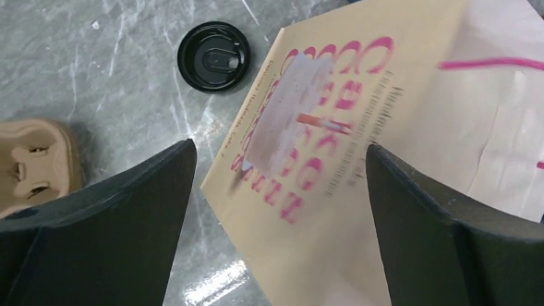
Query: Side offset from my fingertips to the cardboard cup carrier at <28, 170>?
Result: left: 30.0 centimeters
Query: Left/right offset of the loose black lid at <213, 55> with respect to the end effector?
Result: left: 9.9 centimeters
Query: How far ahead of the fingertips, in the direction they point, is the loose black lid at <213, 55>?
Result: 25.6 centimeters
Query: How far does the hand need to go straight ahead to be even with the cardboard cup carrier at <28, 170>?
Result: 11.8 centimeters
